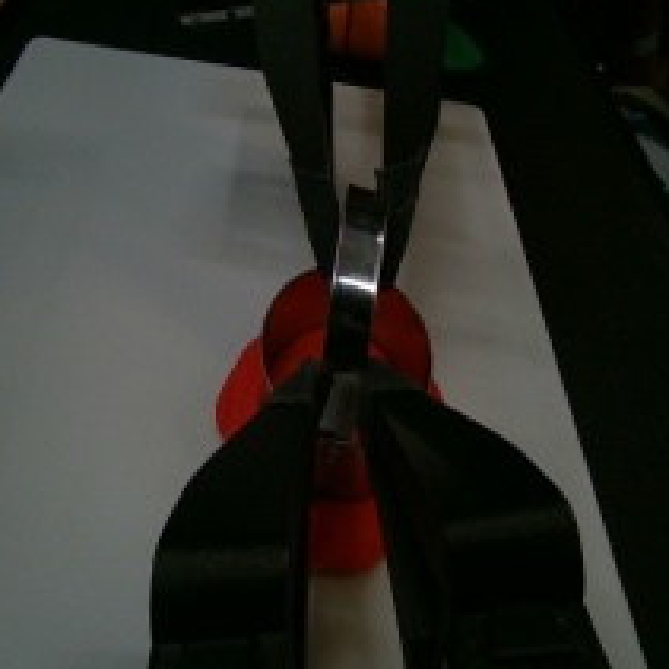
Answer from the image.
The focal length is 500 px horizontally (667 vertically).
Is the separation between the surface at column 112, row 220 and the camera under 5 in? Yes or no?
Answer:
No
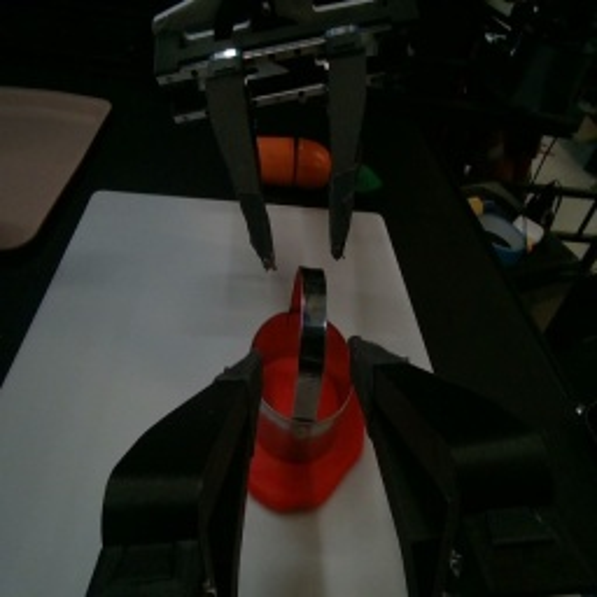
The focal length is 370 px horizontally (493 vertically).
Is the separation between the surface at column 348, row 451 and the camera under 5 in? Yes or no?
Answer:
No
